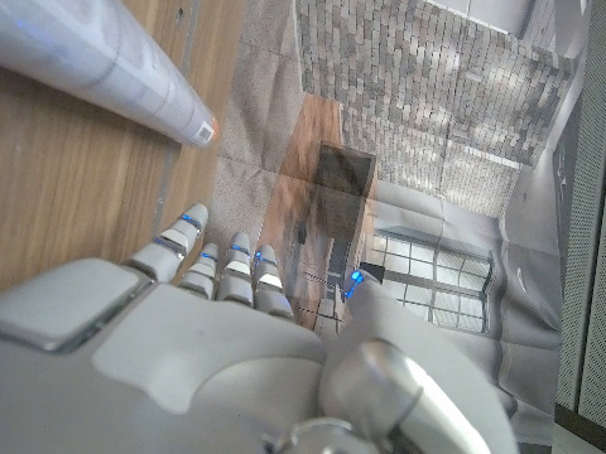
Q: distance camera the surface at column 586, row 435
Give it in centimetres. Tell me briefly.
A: About 115.5cm from the camera.
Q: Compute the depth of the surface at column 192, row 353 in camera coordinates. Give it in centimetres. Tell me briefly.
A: 5.9cm from the camera.
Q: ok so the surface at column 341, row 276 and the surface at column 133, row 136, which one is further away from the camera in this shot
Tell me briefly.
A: The surface at column 341, row 276, I'd say.
